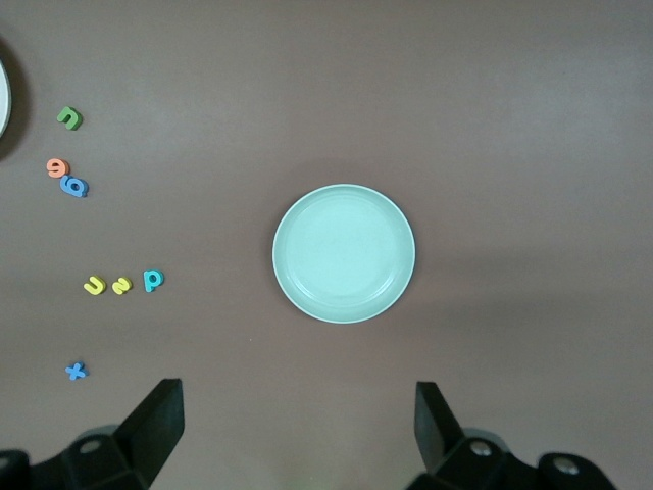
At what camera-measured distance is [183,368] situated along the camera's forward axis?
606mm

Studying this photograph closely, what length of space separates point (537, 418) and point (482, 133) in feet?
1.492

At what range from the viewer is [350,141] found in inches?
21.49

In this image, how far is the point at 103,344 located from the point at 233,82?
1.425ft

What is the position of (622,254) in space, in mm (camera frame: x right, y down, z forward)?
(435, 12, 578)

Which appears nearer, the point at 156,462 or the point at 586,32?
the point at 156,462

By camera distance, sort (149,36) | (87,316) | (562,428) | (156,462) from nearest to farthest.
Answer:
(156,462), (149,36), (87,316), (562,428)

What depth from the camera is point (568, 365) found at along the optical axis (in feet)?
1.999

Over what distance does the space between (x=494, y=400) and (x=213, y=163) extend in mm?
558

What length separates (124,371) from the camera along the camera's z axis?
0.606 m

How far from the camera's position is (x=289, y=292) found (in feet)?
1.847

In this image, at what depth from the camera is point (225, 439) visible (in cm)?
62.9

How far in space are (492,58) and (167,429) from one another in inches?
22.61

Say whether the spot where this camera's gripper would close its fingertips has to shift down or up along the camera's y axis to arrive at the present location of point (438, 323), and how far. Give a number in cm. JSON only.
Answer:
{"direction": "down", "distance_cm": 5.6}

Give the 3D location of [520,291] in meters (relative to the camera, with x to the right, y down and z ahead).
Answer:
(0.287, 0.067, 0.587)

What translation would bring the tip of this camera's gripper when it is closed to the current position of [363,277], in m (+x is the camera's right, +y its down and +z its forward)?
(0.061, -0.015, 0.412)

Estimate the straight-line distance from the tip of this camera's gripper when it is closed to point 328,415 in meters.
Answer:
0.504

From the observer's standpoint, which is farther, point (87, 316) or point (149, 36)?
point (87, 316)

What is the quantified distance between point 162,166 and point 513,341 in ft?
1.896

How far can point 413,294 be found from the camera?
1.925 feet

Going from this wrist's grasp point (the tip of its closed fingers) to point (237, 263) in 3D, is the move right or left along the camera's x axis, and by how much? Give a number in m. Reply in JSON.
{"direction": "left", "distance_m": 0.123}

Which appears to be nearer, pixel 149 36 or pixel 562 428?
pixel 149 36

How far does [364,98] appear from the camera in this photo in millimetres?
535

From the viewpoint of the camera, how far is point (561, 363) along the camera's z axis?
60.9 centimetres

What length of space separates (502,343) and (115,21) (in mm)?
710

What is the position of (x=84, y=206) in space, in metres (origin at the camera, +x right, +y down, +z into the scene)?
(-0.349, -0.057, 0.559)

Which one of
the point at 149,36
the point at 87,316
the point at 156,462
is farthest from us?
the point at 87,316
